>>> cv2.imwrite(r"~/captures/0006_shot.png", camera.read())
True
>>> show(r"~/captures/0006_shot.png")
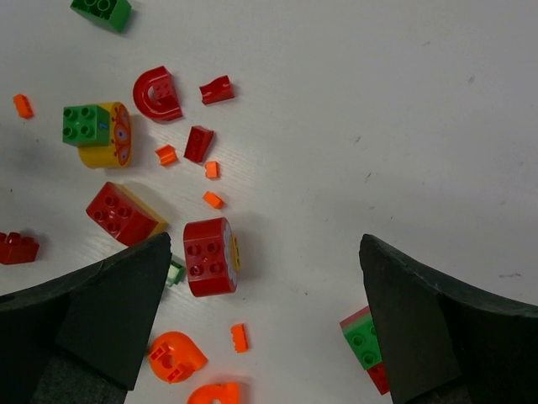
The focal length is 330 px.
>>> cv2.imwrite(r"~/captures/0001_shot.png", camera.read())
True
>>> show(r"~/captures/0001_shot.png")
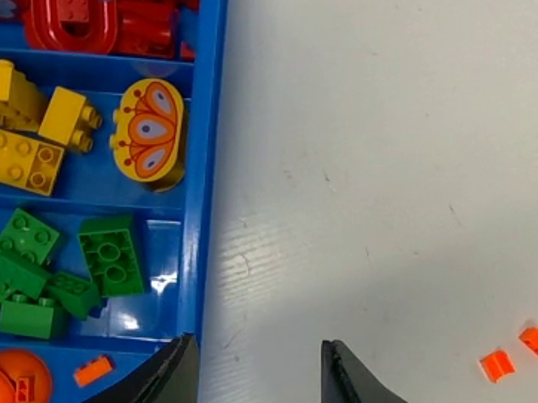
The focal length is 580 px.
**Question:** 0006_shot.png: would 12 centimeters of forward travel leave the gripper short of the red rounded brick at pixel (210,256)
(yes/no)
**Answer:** No

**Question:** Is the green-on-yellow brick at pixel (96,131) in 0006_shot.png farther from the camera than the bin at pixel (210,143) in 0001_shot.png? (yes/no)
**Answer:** No

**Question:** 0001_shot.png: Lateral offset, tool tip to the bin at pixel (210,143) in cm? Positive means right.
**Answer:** -3.6

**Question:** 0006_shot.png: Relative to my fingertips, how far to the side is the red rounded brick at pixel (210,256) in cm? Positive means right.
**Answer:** -4.6

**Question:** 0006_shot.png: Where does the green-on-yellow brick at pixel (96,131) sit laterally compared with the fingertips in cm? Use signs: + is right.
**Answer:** -14.8

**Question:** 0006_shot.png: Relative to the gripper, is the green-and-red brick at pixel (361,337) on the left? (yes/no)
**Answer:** No

